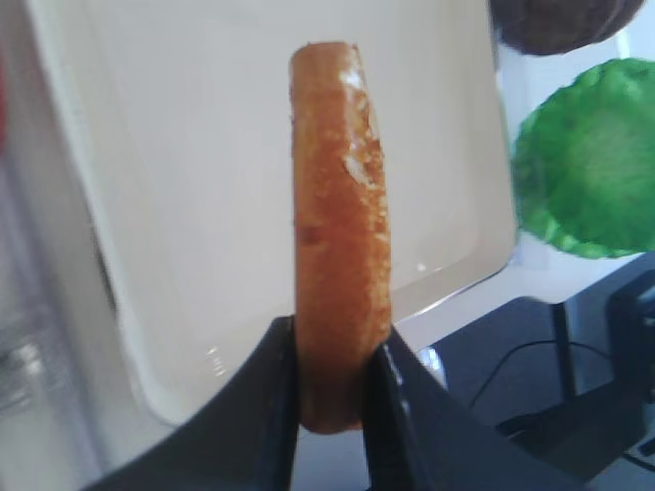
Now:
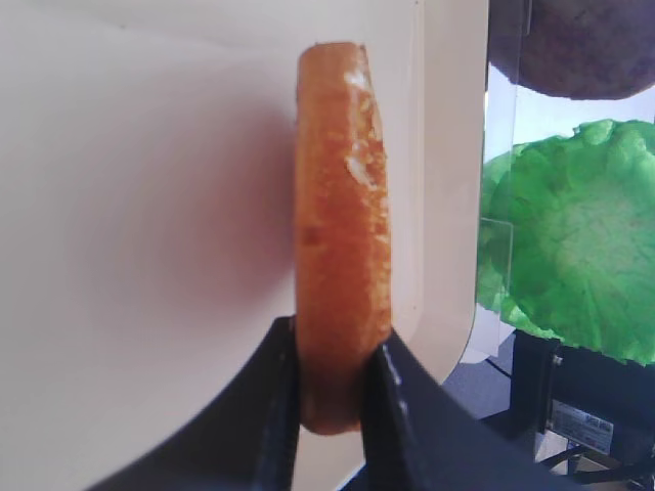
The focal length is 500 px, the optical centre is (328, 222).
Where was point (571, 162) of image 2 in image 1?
[577, 102]
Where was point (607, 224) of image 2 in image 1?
[612, 143]
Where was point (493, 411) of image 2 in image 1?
[592, 385]
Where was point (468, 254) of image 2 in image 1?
[503, 175]
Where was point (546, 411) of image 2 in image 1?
[648, 381]
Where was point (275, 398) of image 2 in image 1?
on the gripper
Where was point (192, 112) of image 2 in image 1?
hidden
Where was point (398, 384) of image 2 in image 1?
on the gripper
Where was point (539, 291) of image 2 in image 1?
[577, 211]
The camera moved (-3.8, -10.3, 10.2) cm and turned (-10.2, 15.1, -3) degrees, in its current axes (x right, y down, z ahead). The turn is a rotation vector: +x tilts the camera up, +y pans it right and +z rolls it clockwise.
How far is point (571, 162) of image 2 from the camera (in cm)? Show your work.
Same point in image 1: (577, 102)
Lens distortion: small
Without the rotation = (577, 102) rotated by (10.2, -15.1, 3) degrees = (445, 28)
Disparity in y = 28 - 162 = -134 px
Pixels from centre = 28 - 222 = -194 px
Depth = (focal length · move down - pixels from centre · move ahead) / disparity = (500 · (-10.3) - (-194) · 10.2) / (-134) = (-5150 - (-1978.8)) / (-134) = -3171.2 / (-134) = 23.7 cm
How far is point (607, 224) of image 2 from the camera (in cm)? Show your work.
Same point in image 1: (612, 143)
Lens distortion: small
Without the rotation = (612, 143) rotated by (10.2, -15.1, 3) degrees = (470, 72)
Disparity in y = 72 - 224 = -152 px
Pixels from centre = 72 - 222 = -150 px
Depth = (focal length · move down - pixels from centre · move ahead) / disparity = (500 · (-10.3) - (-150) · 10.2) / (-152) = (-5150 - (-1530)) / (-152) = -3620 / (-152) = 23.8 cm
